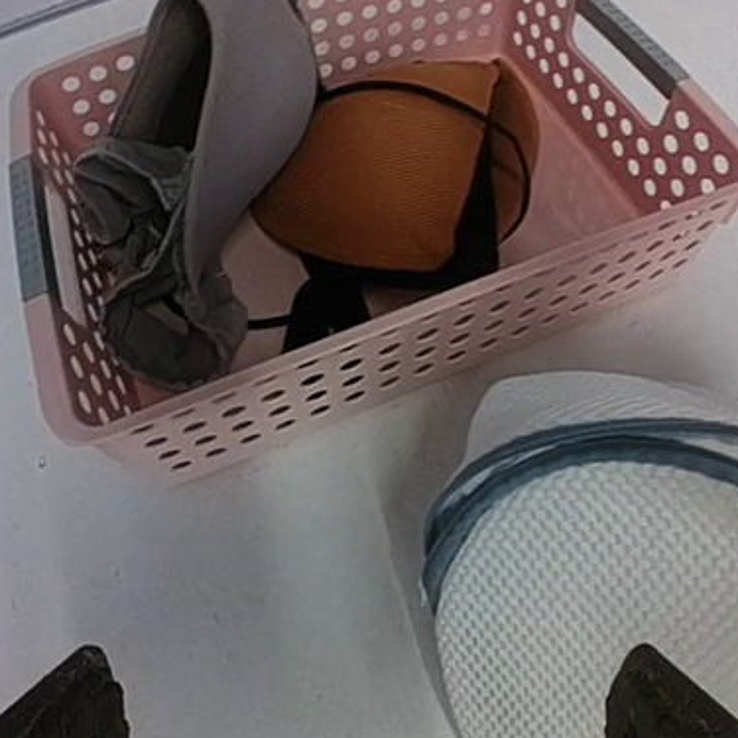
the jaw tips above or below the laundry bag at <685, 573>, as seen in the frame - below
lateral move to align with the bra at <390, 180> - right: 8mm
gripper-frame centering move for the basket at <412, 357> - right: 16mm; down: 25mm
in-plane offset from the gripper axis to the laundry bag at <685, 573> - right: 90mm; down: 44mm
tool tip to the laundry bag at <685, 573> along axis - 64mm
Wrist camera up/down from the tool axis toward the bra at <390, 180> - up
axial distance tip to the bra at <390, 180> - 219mm
